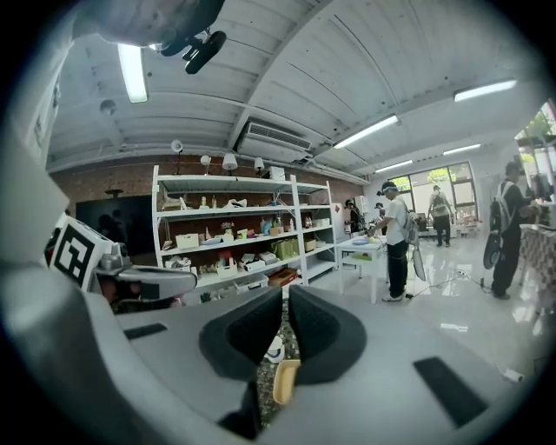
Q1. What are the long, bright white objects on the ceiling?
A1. Strip lights

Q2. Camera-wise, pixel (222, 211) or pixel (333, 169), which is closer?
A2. Pixel (222, 211)

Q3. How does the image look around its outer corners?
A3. Dark, with black corners

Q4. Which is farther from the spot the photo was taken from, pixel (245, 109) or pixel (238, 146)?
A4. Pixel (238, 146)

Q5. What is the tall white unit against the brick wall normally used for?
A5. Storing or displaying items

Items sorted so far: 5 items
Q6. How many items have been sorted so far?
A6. 5 items

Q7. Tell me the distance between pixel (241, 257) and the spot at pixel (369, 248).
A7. 6 ft

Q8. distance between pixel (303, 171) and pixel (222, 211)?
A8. 8 ft

